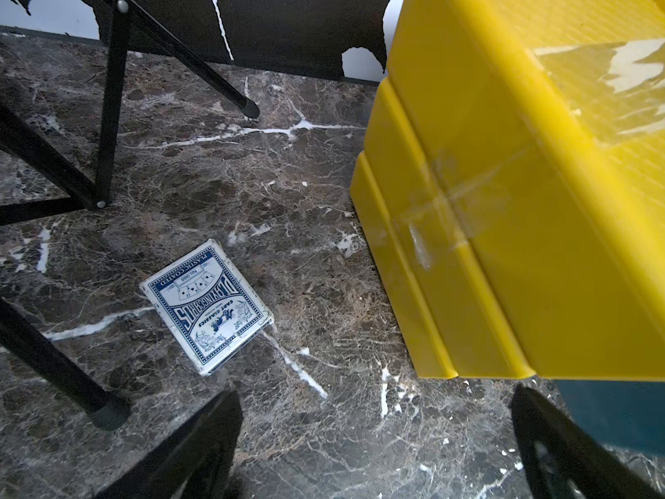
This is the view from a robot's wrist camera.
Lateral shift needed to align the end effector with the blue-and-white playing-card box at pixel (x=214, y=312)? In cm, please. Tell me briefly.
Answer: Something like 13.4 cm left.
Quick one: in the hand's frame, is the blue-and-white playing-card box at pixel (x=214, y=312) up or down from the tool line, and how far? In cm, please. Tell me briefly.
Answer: Move the gripper 6.9 cm down.
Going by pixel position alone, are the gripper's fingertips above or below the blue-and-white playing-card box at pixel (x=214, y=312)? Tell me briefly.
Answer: In the photo, the gripper's fingertips are below the blue-and-white playing-card box at pixel (x=214, y=312).
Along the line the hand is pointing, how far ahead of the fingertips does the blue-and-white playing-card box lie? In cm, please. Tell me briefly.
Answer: 12.4 cm ahead.
